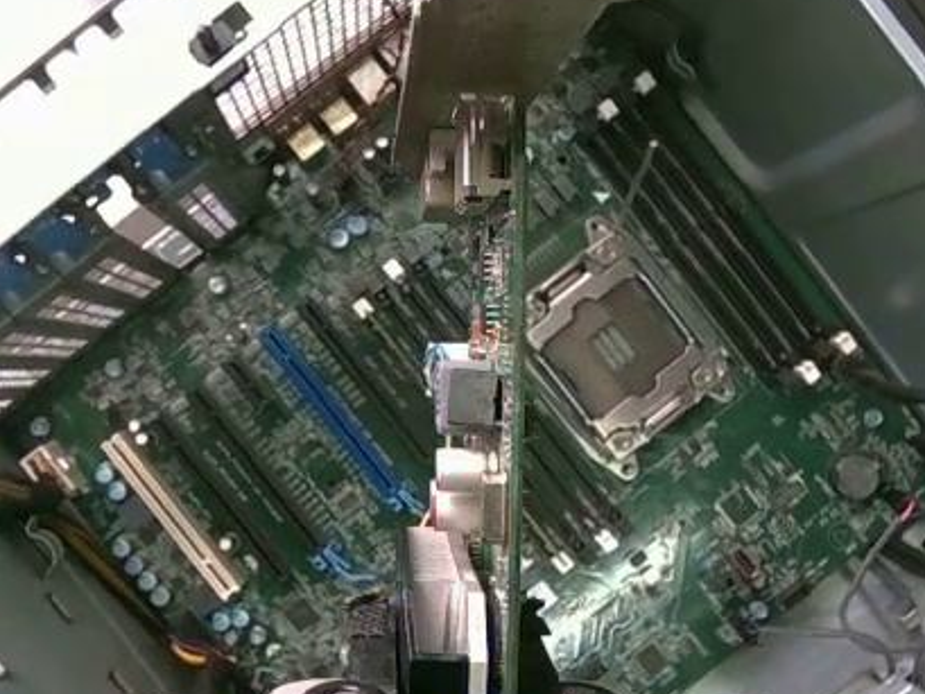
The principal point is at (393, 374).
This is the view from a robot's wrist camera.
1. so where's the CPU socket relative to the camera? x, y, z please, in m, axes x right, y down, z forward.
0.105, -0.010, 0.396
